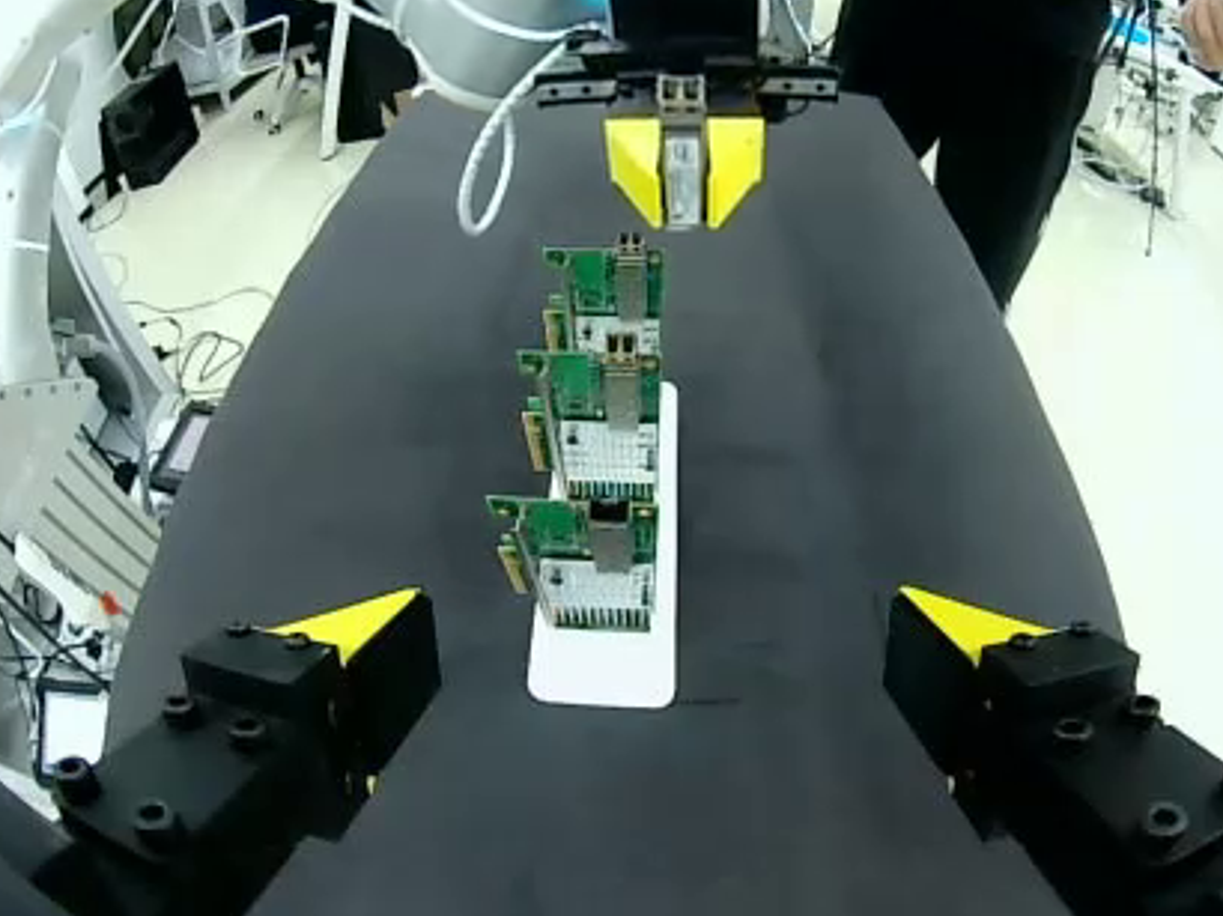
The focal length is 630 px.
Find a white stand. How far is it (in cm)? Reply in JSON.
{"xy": [577, 666], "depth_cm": 31.6}
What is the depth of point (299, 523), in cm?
36.4
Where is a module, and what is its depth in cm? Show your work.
Pixel: (583, 556)
Opposite edges: (502, 561), (654, 567)
Span in the image = √((654 - 502)² + (567 - 561)²) = 152 px
True span ≈ 6.4 cm
Distance = focal length × true span / span in the image = 630 × 6.4 / 152 = 26.5 cm
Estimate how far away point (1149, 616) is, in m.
1.070
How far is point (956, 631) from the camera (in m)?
0.093
